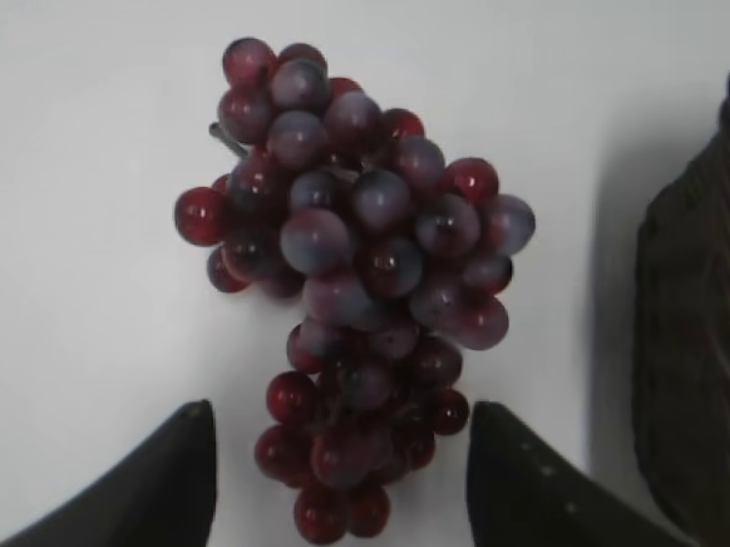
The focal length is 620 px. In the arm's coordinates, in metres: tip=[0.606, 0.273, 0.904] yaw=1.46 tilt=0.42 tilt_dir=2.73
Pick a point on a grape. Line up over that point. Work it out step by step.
Grape: at (447, 226)
Spot straight below the gripper: (299, 388)
Gap right in the image: about 0.042 m
Gap up in the image: about 0.055 m
Image right, in the arm's axes = (cos(yaw), sin(yaw)) = (cos(1.46), sin(1.46)) = (0.111, 0.994)
Image up, in the arm's axes = (-sin(yaw), cos(yaw)) = (-0.994, 0.111)
Move = gap right * image right + gap up * image up = 0.042 * (0.111, 0.994) + 0.055 * (-0.994, 0.111) = (-0.050, 0.048) m
New position = tip + move = (0.606, 0.273) + (-0.050, 0.048) = (0.556, 0.321) m
Length of the move = sqrt((-0.050)^2 + 0.048^2) = 0.069 m
Lined up before moving (within 0.02 m)? 0.069 >= 0.02, so no
